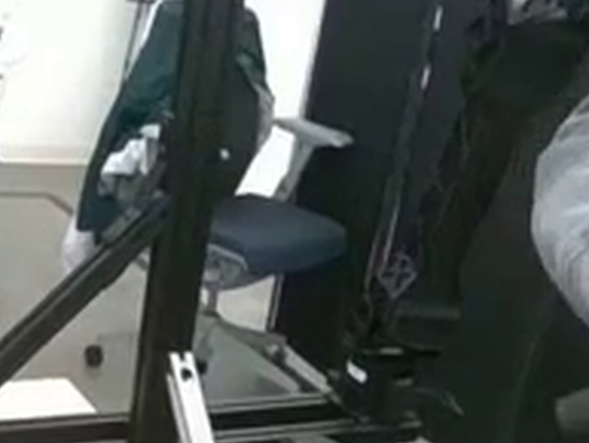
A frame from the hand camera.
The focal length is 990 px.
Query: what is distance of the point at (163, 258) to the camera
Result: Approximately 0.76 metres.
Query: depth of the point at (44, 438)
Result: Approximately 0.79 metres.
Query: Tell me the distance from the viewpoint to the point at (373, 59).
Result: Approximately 2.97 metres.
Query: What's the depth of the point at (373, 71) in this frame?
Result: Approximately 2.99 metres.
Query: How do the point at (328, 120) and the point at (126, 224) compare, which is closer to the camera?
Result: The point at (126, 224).
